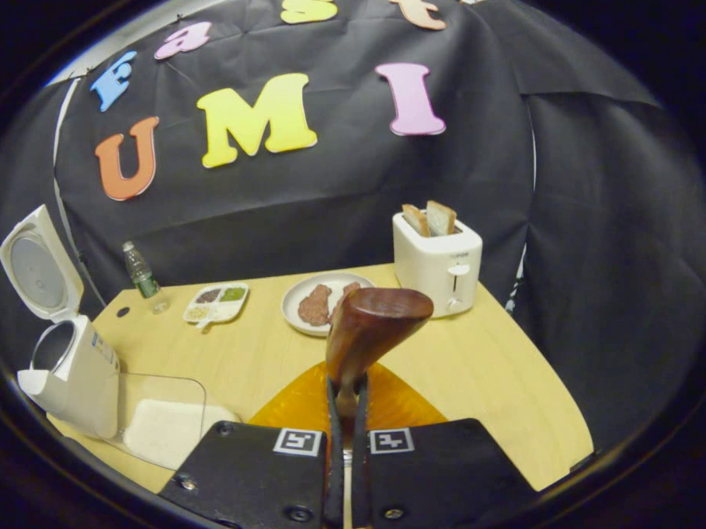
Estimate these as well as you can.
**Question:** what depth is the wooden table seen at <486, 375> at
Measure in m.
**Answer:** 0.304 meters

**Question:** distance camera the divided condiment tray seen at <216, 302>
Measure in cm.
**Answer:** 54.1 centimeters

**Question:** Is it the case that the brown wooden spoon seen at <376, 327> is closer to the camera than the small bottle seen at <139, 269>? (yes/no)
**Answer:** yes

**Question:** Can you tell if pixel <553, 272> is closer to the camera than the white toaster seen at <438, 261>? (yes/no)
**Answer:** no

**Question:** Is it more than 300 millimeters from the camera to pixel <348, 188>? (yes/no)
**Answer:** yes

